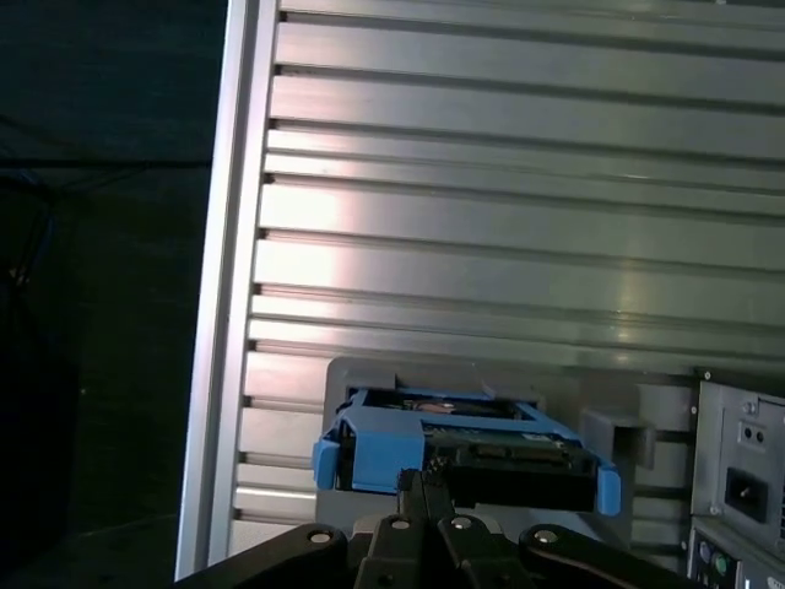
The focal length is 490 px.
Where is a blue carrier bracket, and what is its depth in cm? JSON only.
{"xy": [505, 454], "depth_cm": 18.9}
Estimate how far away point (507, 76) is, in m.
0.34
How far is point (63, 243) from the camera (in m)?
1.16
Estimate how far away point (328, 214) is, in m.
0.34
